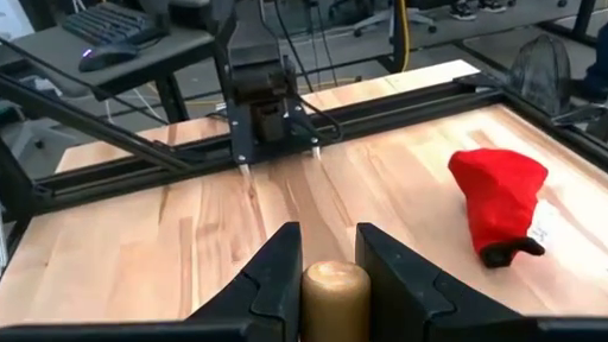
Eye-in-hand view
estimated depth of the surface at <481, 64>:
270.7 cm.
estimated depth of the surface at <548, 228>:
33.8 cm.
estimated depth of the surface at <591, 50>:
269.5 cm.
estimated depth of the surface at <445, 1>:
333.6 cm.
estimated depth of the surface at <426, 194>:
47.1 cm.
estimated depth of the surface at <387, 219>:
44.6 cm.
